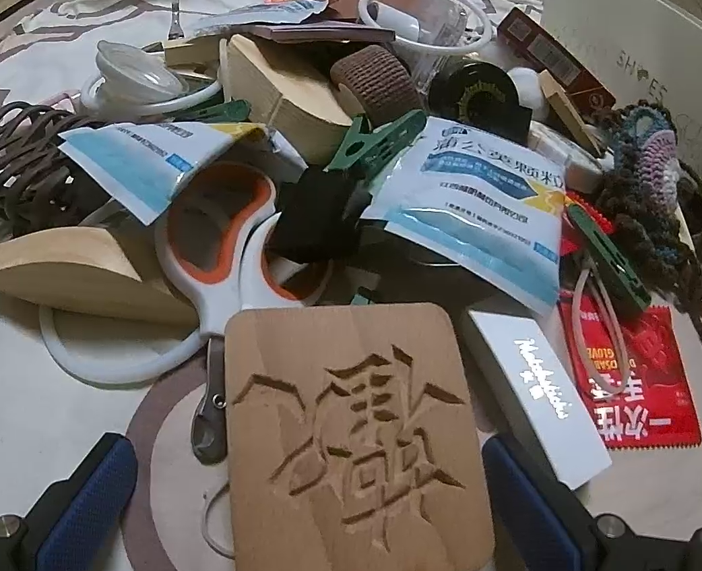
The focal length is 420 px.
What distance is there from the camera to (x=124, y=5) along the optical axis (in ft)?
1.025

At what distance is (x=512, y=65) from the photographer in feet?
0.709

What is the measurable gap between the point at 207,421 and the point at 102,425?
0.032 meters

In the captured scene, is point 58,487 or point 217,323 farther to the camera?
point 217,323

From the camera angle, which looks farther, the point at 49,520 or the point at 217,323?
the point at 217,323

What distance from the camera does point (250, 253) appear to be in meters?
0.125

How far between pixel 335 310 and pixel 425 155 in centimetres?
7.8

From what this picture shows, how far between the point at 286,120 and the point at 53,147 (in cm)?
9.3

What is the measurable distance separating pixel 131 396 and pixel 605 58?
1.119 ft

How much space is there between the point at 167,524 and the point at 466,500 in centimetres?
7.4

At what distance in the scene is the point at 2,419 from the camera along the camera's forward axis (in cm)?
9.2

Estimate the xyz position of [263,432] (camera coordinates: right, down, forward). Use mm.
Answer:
(-19, 32, 86)

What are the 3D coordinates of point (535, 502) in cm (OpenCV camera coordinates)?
(4.2, 4.6, 7.5)

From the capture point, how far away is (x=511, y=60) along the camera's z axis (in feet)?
0.704

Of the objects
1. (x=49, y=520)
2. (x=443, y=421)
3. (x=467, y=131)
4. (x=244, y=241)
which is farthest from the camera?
(x=467, y=131)

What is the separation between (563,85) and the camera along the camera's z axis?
211 millimetres

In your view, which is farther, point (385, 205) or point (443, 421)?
point (385, 205)

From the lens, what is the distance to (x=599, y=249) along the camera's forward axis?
5.57 inches

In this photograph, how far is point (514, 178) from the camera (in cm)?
14.0

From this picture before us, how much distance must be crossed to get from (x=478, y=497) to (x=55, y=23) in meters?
0.522

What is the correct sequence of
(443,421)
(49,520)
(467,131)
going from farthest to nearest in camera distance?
(467,131)
(443,421)
(49,520)

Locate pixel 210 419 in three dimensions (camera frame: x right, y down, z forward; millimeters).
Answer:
(-36, 35, 99)

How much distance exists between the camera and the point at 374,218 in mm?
123
